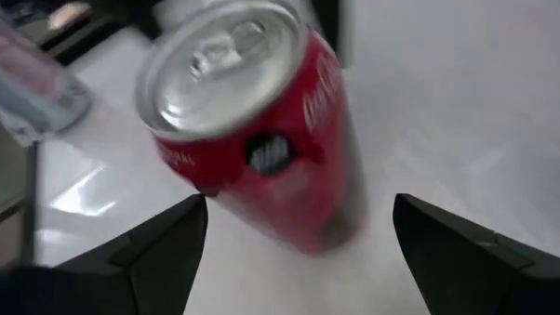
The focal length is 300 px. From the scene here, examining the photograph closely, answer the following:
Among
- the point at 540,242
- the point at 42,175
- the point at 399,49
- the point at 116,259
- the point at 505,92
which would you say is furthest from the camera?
the point at 42,175

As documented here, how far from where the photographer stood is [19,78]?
0.872 ft

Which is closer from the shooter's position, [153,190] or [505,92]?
[505,92]

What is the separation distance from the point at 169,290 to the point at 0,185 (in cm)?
37.3

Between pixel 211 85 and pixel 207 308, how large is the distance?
149 millimetres

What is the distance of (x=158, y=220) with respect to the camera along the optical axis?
0.080m

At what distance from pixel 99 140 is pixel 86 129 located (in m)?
0.032

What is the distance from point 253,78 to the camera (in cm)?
8.5

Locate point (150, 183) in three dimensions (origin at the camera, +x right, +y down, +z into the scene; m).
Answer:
(-0.108, 0.022, 0.248)

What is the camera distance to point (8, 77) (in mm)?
259

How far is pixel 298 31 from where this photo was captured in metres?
0.088

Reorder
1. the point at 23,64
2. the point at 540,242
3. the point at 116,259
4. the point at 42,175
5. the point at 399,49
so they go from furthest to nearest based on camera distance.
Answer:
the point at 42,175 > the point at 23,64 > the point at 399,49 > the point at 540,242 > the point at 116,259

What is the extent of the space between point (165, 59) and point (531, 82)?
20.5 cm

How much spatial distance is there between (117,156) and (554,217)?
1.034 ft

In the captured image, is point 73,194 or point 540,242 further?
point 73,194

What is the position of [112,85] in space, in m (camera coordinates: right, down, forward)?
(-0.192, -0.083, 0.340)

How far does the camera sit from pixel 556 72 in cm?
17.8

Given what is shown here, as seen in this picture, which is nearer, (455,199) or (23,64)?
(455,199)

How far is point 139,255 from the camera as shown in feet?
0.201

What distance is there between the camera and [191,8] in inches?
13.98

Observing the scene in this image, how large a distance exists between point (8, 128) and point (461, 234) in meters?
0.438

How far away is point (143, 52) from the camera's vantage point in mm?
348

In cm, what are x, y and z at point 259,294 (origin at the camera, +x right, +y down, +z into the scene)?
(-1.2, 8.1, 17.6)
